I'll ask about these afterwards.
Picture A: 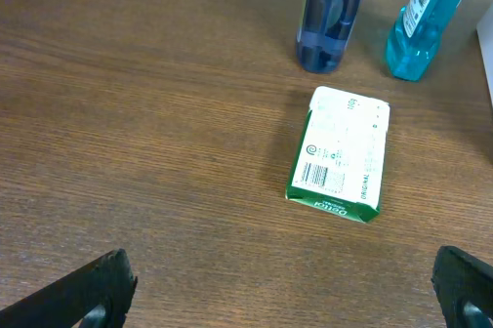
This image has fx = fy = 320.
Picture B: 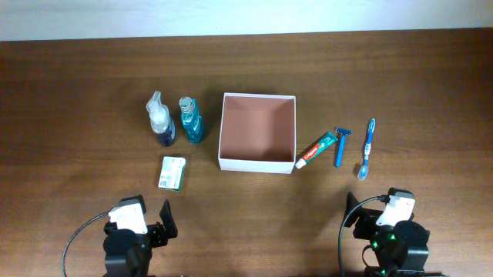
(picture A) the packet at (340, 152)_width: 0.054 m
